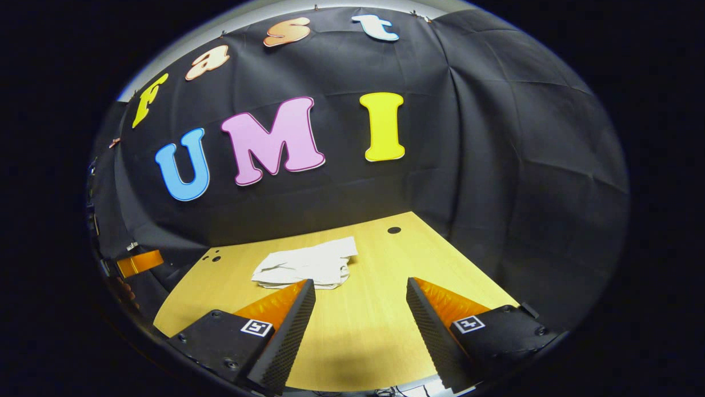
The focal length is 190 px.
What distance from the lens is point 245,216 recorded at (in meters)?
0.709

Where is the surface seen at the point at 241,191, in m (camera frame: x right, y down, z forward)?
(-0.456, -0.033, 0.658)

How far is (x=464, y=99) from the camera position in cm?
58.4

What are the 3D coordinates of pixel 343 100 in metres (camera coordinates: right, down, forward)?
(-0.037, -0.406, 0.586)

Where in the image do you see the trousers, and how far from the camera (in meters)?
(306, 263), 0.550 meters

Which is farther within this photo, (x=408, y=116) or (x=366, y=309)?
(x=408, y=116)

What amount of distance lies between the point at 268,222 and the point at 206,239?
0.422m

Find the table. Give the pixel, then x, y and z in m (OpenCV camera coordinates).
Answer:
[363, 336], at (0.020, 0.335, 0.286)

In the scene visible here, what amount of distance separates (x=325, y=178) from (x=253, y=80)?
54.4cm

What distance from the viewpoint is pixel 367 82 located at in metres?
0.565

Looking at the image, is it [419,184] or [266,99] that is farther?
[419,184]

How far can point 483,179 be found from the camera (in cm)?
62.7

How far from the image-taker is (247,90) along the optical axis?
48.5 cm

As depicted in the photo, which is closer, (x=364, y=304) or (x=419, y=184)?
(x=364, y=304)

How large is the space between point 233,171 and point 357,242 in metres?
0.592

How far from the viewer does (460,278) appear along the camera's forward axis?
38.4cm

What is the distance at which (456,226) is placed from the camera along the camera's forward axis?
2.554ft

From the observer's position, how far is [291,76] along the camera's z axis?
50.5 centimetres

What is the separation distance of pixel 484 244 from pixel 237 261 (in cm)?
111.6
